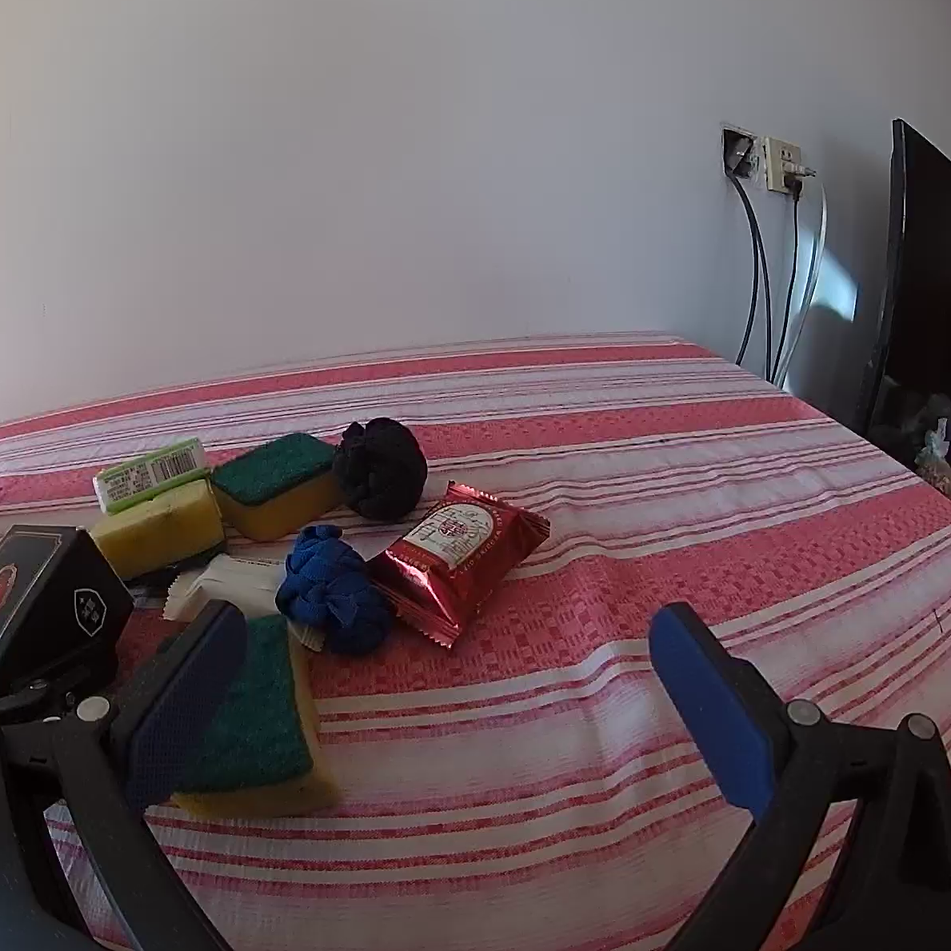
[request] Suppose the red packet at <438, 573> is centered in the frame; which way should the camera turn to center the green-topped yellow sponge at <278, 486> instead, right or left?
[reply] left
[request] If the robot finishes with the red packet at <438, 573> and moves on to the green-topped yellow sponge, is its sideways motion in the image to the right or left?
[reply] left
